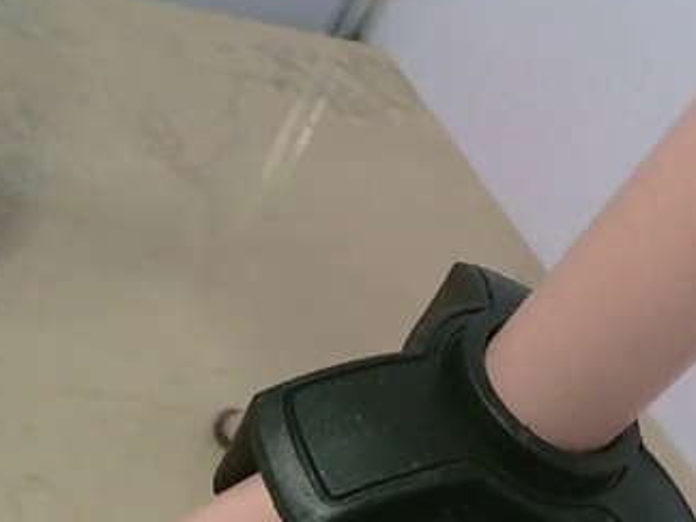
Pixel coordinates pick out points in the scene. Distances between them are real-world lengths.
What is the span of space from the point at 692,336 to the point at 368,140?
24.55 inches

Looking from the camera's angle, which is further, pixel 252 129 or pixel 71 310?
pixel 252 129

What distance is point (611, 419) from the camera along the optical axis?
0.288 feet

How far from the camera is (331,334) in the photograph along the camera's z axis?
50.9 cm

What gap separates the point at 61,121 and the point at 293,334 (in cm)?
19.2

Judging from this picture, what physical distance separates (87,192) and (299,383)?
0.440m

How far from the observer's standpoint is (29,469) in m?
0.366

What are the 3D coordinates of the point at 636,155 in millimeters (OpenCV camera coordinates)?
(214, -79, 609)

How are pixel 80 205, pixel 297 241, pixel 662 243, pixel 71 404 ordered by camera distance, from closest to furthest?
pixel 662 243 < pixel 71 404 < pixel 80 205 < pixel 297 241

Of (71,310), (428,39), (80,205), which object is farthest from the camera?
(428,39)

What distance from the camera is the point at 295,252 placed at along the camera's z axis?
1.804 feet

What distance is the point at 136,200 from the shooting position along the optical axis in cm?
51.8

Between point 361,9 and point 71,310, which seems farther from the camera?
point 361,9

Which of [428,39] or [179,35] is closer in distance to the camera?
[179,35]

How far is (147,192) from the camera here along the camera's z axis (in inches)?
20.85

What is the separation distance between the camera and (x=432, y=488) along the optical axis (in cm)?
8.6

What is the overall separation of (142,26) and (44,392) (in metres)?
0.352

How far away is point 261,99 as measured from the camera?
2.184ft

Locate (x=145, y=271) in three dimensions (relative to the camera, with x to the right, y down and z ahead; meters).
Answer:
(-0.109, 0.007, 0.479)

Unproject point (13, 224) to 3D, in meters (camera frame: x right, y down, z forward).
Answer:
(-0.170, -0.018, 0.464)

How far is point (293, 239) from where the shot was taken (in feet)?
1.831
